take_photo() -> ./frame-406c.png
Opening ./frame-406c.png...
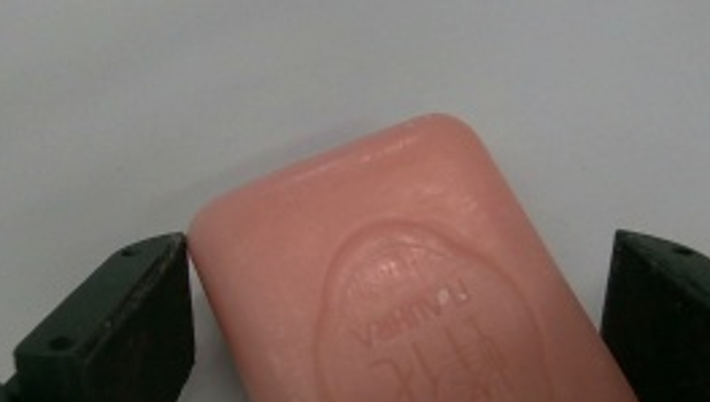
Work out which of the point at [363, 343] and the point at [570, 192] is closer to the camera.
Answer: point at [363, 343]
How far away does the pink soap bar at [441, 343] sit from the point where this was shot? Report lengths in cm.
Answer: 8.7
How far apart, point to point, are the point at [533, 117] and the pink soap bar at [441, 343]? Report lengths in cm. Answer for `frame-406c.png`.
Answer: 6.7
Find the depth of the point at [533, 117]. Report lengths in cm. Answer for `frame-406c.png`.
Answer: 13.3
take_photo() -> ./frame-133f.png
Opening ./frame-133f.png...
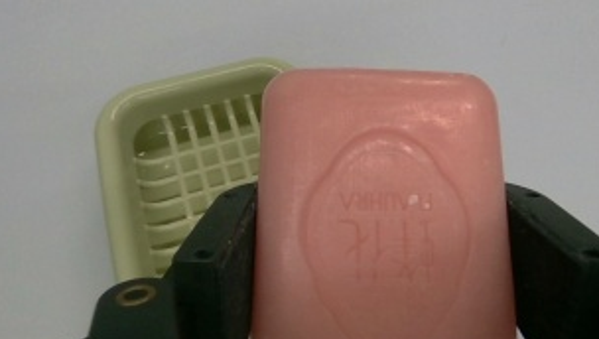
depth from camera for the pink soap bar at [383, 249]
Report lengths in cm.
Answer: 7.3
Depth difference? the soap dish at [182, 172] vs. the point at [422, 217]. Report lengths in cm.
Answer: 10.0
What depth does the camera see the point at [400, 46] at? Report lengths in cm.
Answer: 22.2
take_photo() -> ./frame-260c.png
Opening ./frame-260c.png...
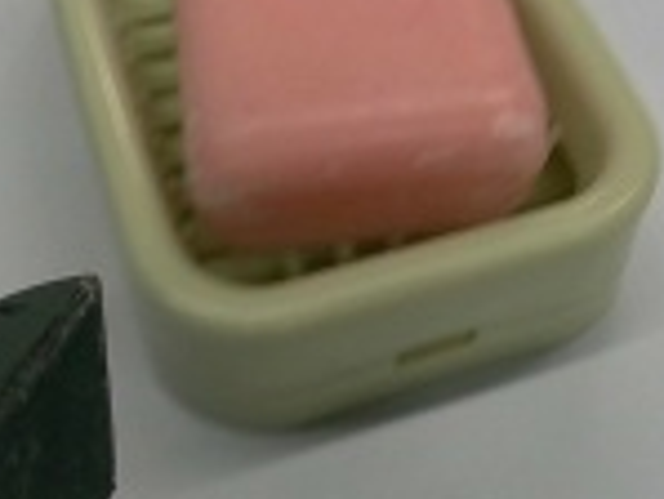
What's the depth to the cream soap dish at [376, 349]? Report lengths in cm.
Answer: 14.6
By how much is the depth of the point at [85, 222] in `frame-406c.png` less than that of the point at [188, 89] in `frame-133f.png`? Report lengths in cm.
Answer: 5.8
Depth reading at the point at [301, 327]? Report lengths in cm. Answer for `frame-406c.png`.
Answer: 8.7
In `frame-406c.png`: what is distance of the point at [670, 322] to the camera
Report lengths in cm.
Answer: 7.8
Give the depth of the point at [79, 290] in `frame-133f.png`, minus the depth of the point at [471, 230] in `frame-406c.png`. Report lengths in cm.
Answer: 7.9
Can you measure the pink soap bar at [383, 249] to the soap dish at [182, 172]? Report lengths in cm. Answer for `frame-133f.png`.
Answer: 11.9
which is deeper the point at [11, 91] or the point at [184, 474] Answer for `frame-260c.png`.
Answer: point at [11, 91]
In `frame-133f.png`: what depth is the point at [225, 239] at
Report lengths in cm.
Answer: 7.3
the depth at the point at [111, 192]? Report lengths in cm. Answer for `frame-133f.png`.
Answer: 15.4
